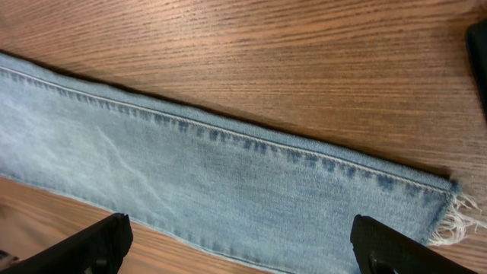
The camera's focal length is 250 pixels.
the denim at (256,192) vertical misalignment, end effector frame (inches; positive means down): 2
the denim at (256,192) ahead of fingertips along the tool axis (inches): 4
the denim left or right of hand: right
